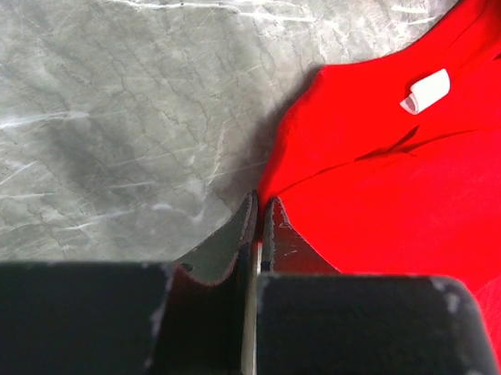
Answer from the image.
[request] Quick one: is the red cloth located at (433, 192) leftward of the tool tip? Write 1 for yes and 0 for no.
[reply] 0
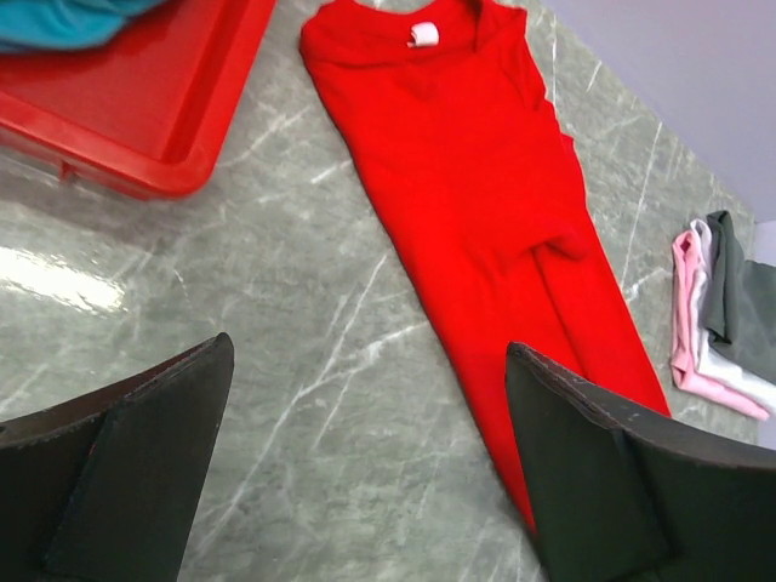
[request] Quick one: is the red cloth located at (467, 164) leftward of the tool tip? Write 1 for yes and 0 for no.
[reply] 0
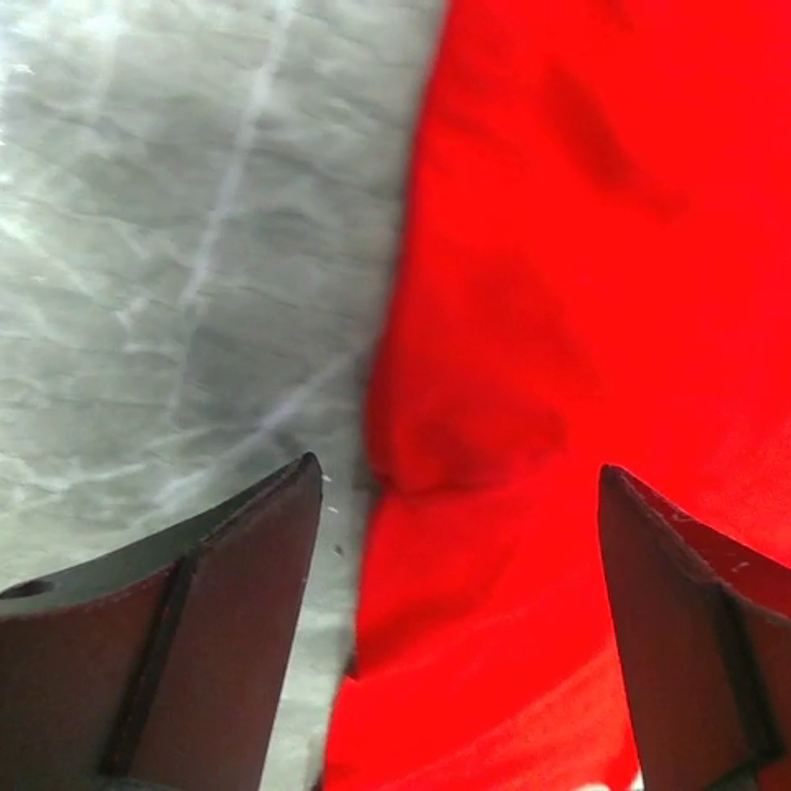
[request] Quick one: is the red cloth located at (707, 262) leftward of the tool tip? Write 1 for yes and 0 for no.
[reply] 0
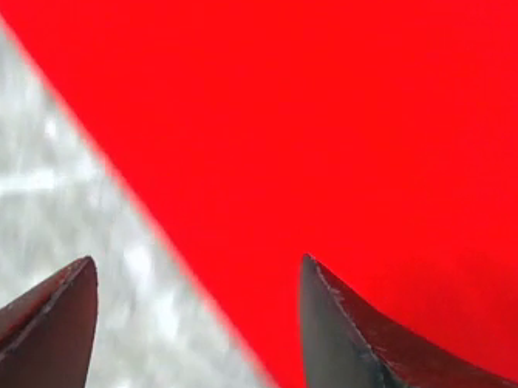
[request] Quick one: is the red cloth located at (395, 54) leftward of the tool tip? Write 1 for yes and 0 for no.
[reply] 0
